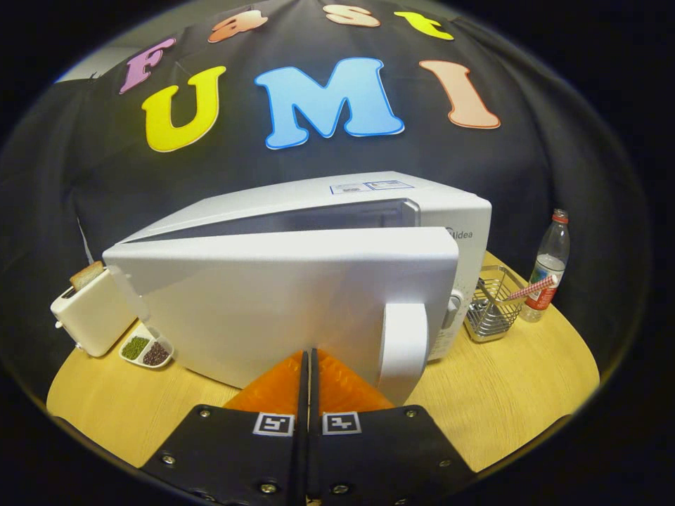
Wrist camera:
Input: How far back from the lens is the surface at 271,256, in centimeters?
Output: ~11cm
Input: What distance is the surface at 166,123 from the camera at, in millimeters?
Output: ~427mm
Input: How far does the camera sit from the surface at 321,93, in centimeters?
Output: ~44cm
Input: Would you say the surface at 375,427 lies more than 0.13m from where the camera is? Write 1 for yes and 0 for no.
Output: 0
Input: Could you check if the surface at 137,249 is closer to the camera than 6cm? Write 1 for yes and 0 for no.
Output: 0
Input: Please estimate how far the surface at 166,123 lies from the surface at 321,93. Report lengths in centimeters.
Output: ~46cm
